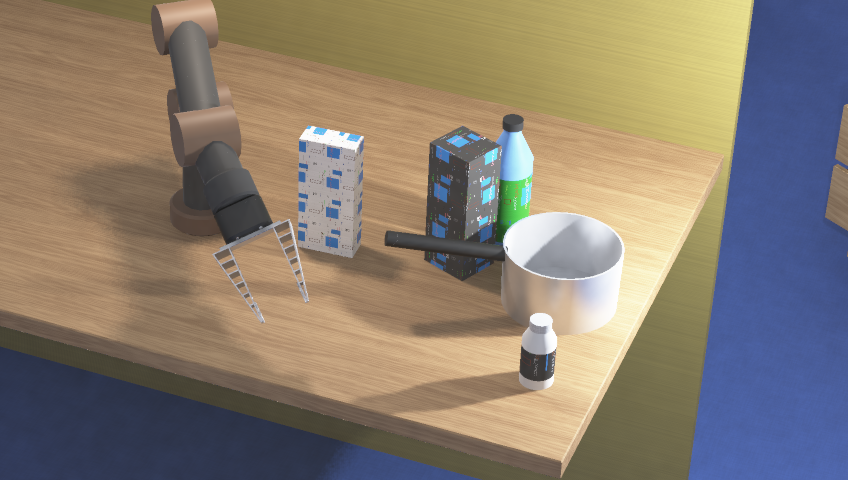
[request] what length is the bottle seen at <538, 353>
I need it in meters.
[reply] The longest visible dimension of the bottle seen at <538, 353> is 0.11 meters.
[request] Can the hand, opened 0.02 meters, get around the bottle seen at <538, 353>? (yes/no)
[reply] no
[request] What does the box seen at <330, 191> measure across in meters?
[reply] Edge to edge, the box seen at <330, 191> spans 0.09 meters.
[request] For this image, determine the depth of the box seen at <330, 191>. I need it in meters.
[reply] Along the camera's viewing axis, the box seen at <330, 191> is 3.17 meters out.
